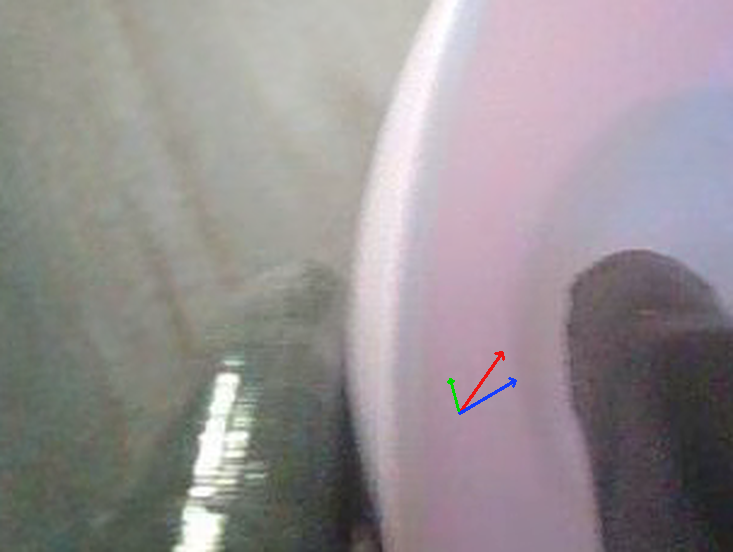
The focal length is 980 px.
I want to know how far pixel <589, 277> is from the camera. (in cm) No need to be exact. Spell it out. nine centimetres
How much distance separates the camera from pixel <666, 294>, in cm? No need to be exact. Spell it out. eight centimetres
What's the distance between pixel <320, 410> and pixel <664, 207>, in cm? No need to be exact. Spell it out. seven centimetres
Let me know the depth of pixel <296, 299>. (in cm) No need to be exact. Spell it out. eight centimetres
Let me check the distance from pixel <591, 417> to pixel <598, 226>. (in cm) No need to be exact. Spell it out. four centimetres
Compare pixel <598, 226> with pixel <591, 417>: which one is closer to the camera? pixel <591, 417>
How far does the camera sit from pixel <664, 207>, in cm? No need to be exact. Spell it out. twelve centimetres
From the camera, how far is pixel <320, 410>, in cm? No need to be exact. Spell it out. seven centimetres
